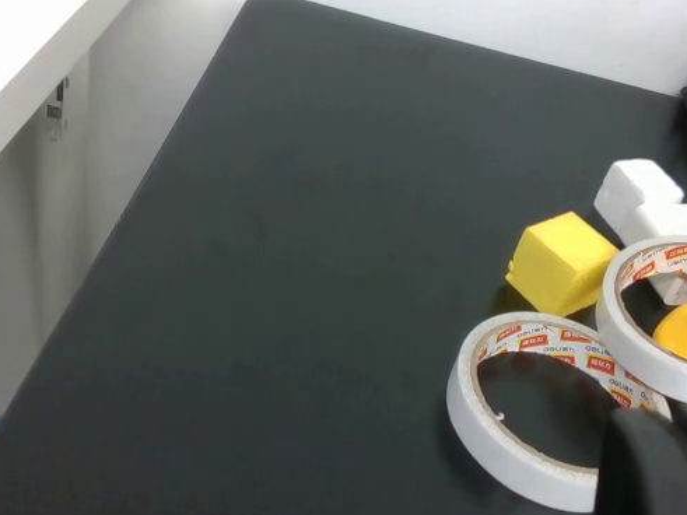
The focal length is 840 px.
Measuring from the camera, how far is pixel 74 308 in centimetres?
35.6

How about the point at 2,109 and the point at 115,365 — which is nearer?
the point at 115,365

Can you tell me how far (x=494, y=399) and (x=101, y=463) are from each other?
6.52 inches

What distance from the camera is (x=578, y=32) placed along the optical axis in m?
0.65

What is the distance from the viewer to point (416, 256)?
432 mm

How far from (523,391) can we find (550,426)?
0.02 m

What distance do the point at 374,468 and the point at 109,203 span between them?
0.53 meters

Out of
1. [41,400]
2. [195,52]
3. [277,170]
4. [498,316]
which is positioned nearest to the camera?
[41,400]

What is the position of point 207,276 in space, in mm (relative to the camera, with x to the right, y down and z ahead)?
(-62, 9, 388)

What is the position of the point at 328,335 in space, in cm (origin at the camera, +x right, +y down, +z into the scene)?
(-0.7, 3.5, 37.5)

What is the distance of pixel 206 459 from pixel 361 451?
0.06 m

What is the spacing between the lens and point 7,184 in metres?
0.67

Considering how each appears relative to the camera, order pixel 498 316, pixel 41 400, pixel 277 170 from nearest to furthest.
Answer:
pixel 41 400, pixel 498 316, pixel 277 170

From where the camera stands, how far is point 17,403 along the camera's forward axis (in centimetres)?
31.2

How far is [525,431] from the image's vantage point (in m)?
0.36

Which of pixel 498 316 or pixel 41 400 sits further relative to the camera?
pixel 498 316

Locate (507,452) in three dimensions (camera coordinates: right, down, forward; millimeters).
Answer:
(64, 76, 330)

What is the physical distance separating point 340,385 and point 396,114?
0.24 meters

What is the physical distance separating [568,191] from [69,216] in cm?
40.0

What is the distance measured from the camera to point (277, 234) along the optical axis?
42.2 cm

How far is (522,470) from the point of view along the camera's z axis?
32.9cm

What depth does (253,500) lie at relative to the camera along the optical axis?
304mm
